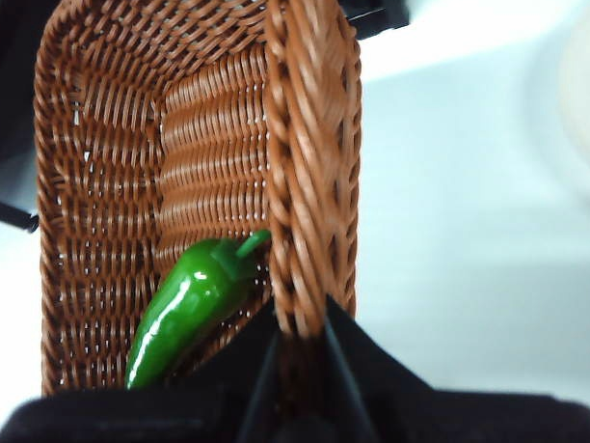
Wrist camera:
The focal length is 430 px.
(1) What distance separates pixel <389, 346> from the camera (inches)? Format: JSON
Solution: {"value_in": 11.7}
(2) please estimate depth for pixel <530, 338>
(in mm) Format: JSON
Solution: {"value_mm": 253}
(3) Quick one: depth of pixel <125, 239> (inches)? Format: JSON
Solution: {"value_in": 9.1}
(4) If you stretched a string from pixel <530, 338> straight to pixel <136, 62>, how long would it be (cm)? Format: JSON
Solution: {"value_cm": 26.7}
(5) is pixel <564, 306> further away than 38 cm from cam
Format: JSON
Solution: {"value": false}
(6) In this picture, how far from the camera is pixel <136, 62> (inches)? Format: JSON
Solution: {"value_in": 8.9}
